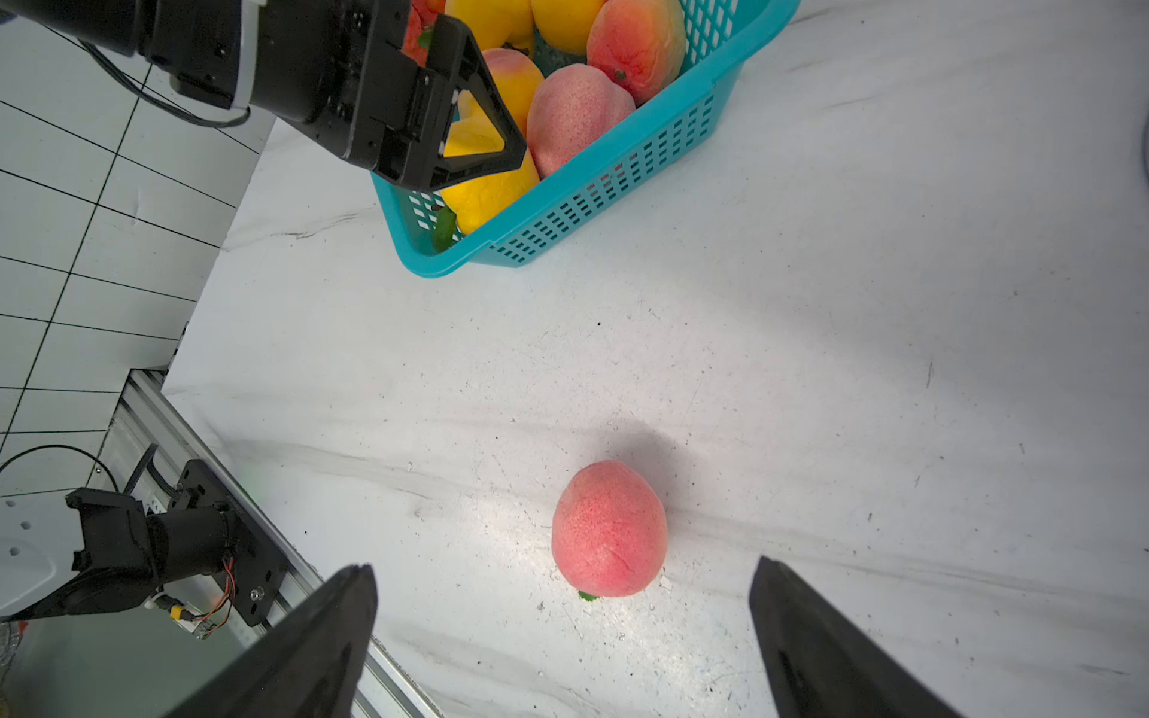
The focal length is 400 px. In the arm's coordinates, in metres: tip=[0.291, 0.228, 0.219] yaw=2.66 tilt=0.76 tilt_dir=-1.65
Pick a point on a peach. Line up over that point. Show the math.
Peach: pixel (608, 527)
Where the gripper would land: (652, 510)
Gap right in the image ≈ -0.022 m
Gap up in the image ≈ -0.007 m
Image right, in the arm's axes = (cos(yaw), sin(yaw)) = (cos(2.66), sin(2.66)) = (-0.886, 0.463)
Image up, in the arm's axes = (-sin(yaw), cos(yaw)) = (-0.463, -0.886)
Move = gap right * image right + gap up * image up = -0.022 * (-0.886, 0.463) + (-0.007) * (-0.463, -0.886) = (0.023, -0.004) m
Target = tip + move = (0.291, 0.228) + (0.023, -0.004) = (0.314, 0.224) m
Length of the move = sqrt(0.023^2 + (-0.004)^2) = 0.023 m
Lined up already (within 0.02 m)? 0.023 >= 0.02, so no
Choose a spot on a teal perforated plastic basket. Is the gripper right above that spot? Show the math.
Teal perforated plastic basket: pixel (624, 145)
Where the gripper would land: (652, 510)
Gap right in the image ≈ 0.001 m
Gap up in the image ≈ 0.181 m
Image right, in the arm's axes = (cos(yaw), sin(yaw)) = (cos(2.66), sin(2.66)) = (-0.886, 0.463)
Image up, in the arm's axes = (-sin(yaw), cos(yaw)) = (-0.463, -0.886)
Move = gap right * image right + gap up * image up = 0.001 * (-0.886, 0.463) + 0.181 * (-0.463, -0.886) = (-0.085, -0.160) m
Target = tip + move = (0.291, 0.228) + (-0.085, -0.160) = (0.206, 0.068) m
Length of the move = sqrt((-0.085)^2 + (-0.160)^2) = 0.181 m
Lined up (within 0.02 m)? 0.181 >= 0.02, so no
